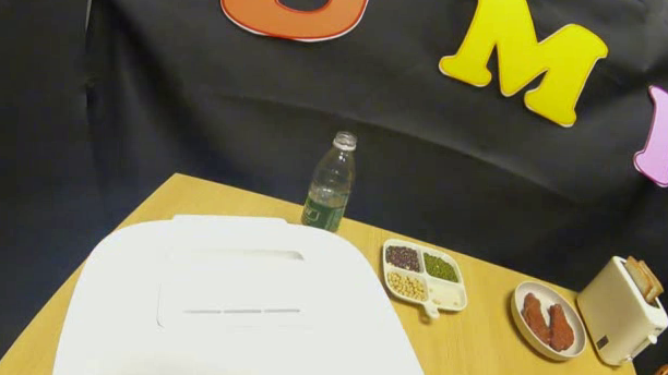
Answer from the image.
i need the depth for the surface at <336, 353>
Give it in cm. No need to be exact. The depth is 18 centimeters.
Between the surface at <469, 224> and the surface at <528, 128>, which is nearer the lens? I'd say the surface at <528, 128>.
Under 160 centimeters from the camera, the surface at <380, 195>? yes
